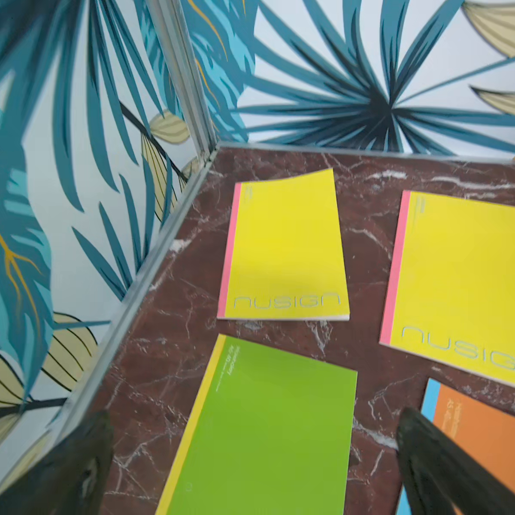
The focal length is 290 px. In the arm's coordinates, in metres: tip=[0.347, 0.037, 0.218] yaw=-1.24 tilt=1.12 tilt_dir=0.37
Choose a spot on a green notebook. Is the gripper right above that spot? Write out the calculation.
Green notebook: at (265, 436)
Where the gripper would land: (274, 461)
Offset right in the image ≈ -0.007 m
Offset up in the image ≈ 0.018 m
Image right, in the arm's axes = (cos(yaw), sin(yaw)) = (cos(-1.24), sin(-1.24)) = (0.325, -0.946)
Image up, in the arm's axes = (-sin(yaw), cos(yaw)) = (0.946, 0.325)
Move = offset right * image right + offset up * image up = -0.007 * (0.325, -0.946) + 0.018 * (0.946, 0.325) = (0.015, 0.012) m
New position = tip + move = (0.347, 0.037) + (0.015, 0.012) = (0.362, 0.049) m
Distance to move = sqrt(0.015^2 + 0.012^2) = 0.019 m
Lined up (within 0.02 m)? 0.019 < 0.02, so yes
